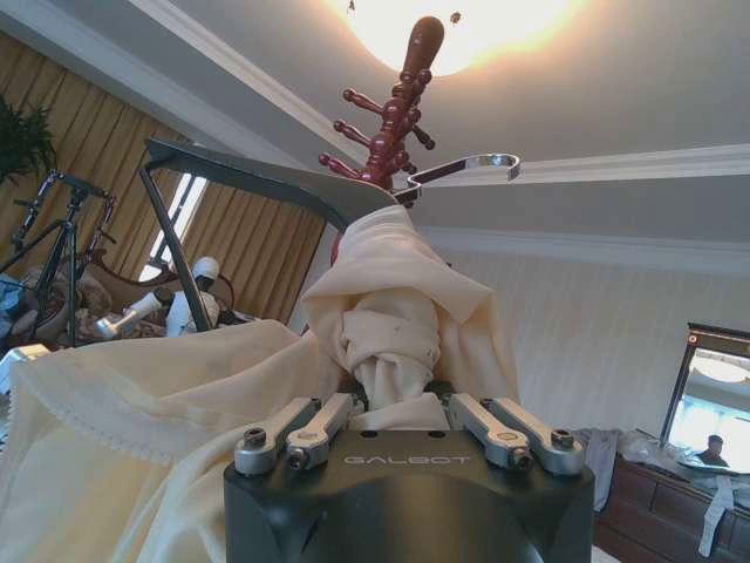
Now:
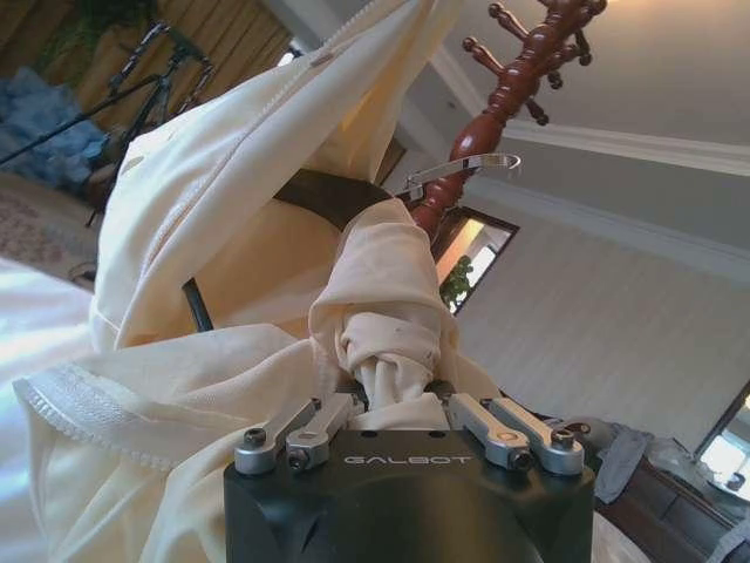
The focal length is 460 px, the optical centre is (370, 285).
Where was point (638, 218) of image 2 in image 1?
[549, 231]
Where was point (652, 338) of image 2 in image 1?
[594, 337]
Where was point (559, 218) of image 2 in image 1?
[483, 247]
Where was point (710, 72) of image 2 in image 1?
[559, 104]
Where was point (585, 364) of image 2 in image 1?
[544, 377]
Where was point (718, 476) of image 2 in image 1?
[688, 451]
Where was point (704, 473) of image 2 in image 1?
[673, 454]
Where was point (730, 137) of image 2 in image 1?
[596, 151]
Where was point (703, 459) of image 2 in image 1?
[670, 439]
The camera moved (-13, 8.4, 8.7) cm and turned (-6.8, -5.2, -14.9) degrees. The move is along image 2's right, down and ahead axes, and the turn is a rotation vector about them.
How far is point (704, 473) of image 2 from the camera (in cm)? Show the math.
In image 1: (673, 454)
Lens distortion: small
Without the rotation = (673, 454) rotated by (6.8, 5.2, 14.9) degrees = (671, 480)
Parallax in x = 671 - 704 = -33 px
Pixels from centre = 671 - 370 = 301 px
Depth = (focal length * move right - pixels from centre * move ahead) / parallax = (460 * (-13) - 301 * 8.7) / (-33) = (-5980 - 2618.7) / (-33) = -8598.7 / (-33) = 260.6 cm
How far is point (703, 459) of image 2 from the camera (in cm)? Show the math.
In image 1: (670, 439)
Lens distortion: small
Without the rotation = (670, 439) rotated by (6.8, 5.2, 14.9) degrees = (673, 466)
Parallax in x = 673 - 703 = -30 px
Pixels from centre = 673 - 370 = 303 px
Depth = (focal length * move right - pixels from centre * move ahead) / parallax = (460 * (-13) - 303 * 8.7) / (-30) = (-5980 - 2636.1) / (-30) = -8616.1 / (-30) = 287.2 cm
